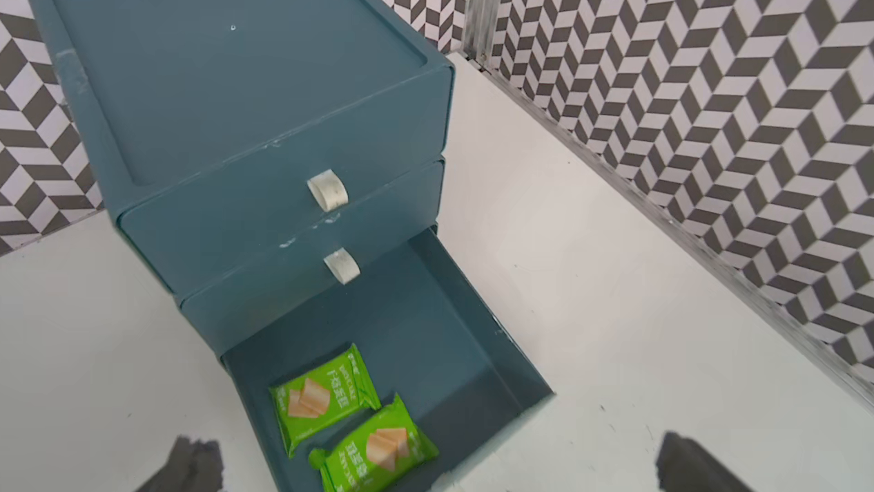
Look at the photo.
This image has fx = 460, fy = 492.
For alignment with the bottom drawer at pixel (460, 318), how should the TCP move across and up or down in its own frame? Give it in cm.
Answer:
4.2 cm to the right and 20.3 cm down.
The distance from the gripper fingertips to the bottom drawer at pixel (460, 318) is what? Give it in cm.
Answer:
33.5 cm.
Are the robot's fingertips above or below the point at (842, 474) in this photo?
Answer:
Above.
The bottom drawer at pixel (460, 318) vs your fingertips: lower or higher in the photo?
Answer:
Higher.
